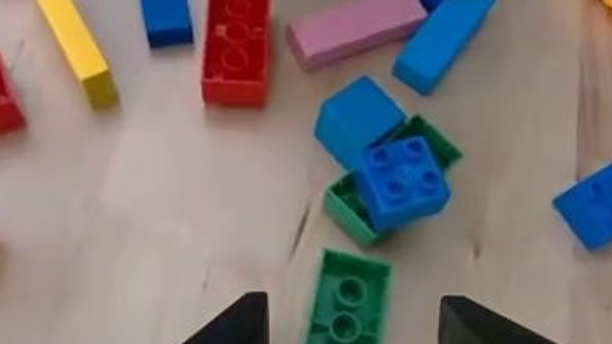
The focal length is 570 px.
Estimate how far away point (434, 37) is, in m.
0.305
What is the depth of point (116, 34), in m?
0.303
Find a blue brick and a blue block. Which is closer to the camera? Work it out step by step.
Blue brick: at (604, 206), depth: about 27.4 cm
Blue block: at (441, 39), depth: about 30.5 cm
Comparison: 27.4 < 30.5
Closer: blue brick
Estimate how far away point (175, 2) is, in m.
0.298
